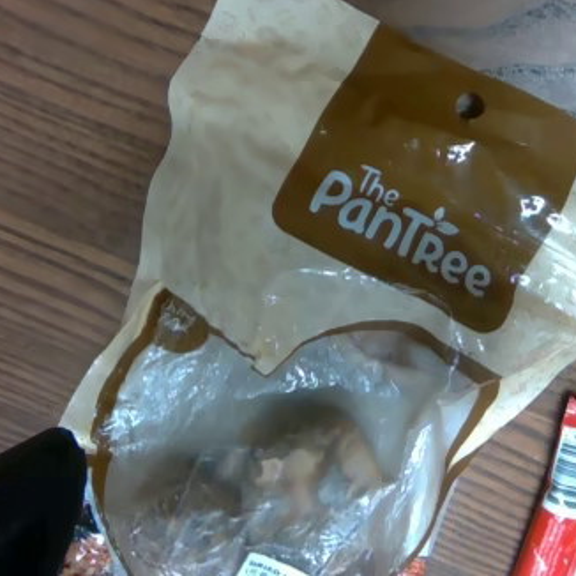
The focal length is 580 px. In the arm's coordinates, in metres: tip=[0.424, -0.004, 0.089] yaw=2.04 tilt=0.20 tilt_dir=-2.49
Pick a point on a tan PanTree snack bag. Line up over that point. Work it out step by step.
Tan PanTree snack bag: pixel (412, 241)
Spot straight below the gripper: (381, 319)
Offset right in the picture ≈ 0.008 m
Offset up in the picture ≈ 0.023 m
Picture right, in the arm's axes = (cos(yaw), sin(yaw)) = (cos(2.04), sin(2.04)) = (-0.452, 0.892)
Picture up, in the arm's axes = (-sin(yaw), cos(yaw)) = (-0.892, -0.452)
Move = offset right · picture right + offset up · picture up = 0.008 · (-0.452, 0.892) + 0.023 · (-0.892, -0.452) = (-0.024, -0.003) m
Target = tip + move = (0.424, -0.004) + (-0.024, -0.003) = (0.400, -0.007) m
Distance to move = √((-0.024)² + (-0.003)²) = 0.024 m
Lined up already (within 0.02 m)? 0.024 ≥ 0.02, so no
